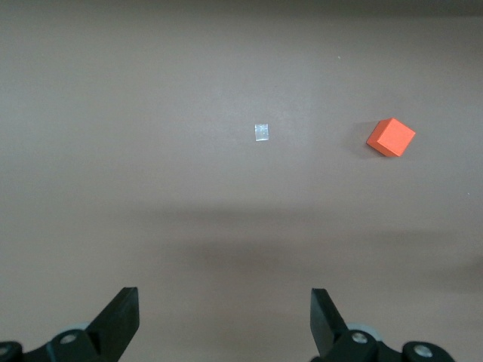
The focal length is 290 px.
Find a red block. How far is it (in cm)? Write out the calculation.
Location: (391, 137)
Opposite edges: (381, 153), (400, 122)
Span in pixels = sqrt((400 - 381)**2 + (153 - 122)**2) = 36 px
Real span ~ 6.0 cm
Distance = focal length * real span / span in pixels = 290 * 6.0 / 36 = 48.3 cm
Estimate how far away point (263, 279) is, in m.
0.575
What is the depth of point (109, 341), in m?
0.119
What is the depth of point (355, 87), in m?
0.537
